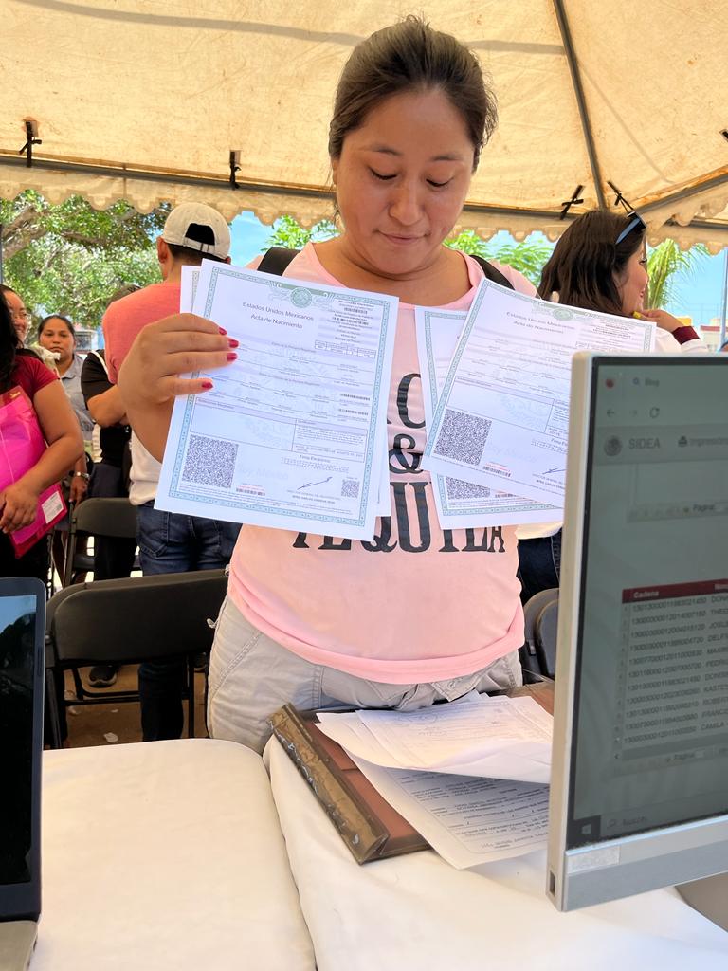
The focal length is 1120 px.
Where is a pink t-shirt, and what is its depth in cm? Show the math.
Pixel: (396, 570)
Edge pixels: (380, 679), (408, 306)
Size in pixels = sqrt((408 - 380)^2 + (679 - 306)^2) = 374 px
True size ≈ 47.0 cm
Depth = focal length * true size / size in pixels = 1120 * 47.0 / 374 = 140.7 cm
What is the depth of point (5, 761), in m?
1.050
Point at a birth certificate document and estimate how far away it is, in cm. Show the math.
Pixel: (286, 408)
Edge pixels: (261, 524), (314, 283)
Size in pixels = sqrt((314 - 261)^2 + (524 - 283)^2) = 247 px
True size ≈ 29.3 cm
Depth = focal length * true size / size in pixels = 1120 * 29.3 / 247 = 132.9 cm
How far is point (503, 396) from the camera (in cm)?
139.7
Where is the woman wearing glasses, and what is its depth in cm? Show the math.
Pixel: (606, 289)
Edge pixels: (524, 601), (623, 213)
Size in pixels = sqrt((623 - 524)^2 + (601 - 213)^2) = 400 px
True size ≈ 85.9 cm
Depth = focal length * true size / size in pixels = 1120 * 85.9 / 400 = 240.5 cm
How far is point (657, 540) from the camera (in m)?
0.964
